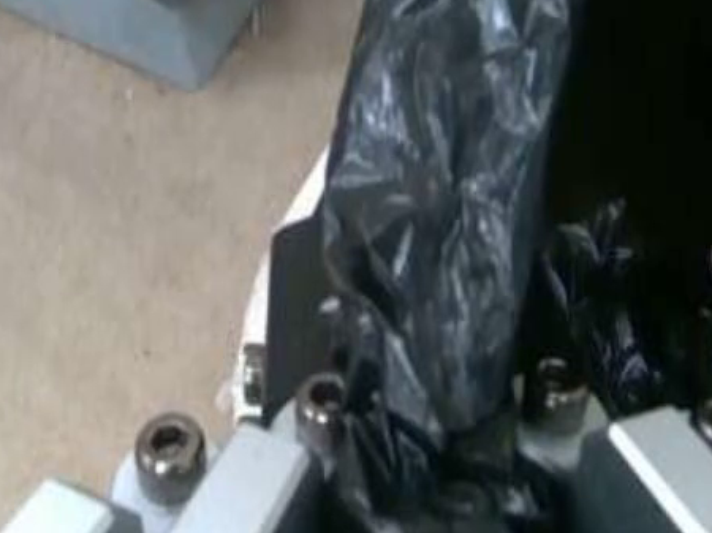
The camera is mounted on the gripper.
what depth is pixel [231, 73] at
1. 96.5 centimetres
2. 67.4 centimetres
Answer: 2
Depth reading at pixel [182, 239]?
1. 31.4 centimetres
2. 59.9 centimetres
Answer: 2
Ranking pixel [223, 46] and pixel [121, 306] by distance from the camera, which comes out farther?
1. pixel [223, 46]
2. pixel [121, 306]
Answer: 1
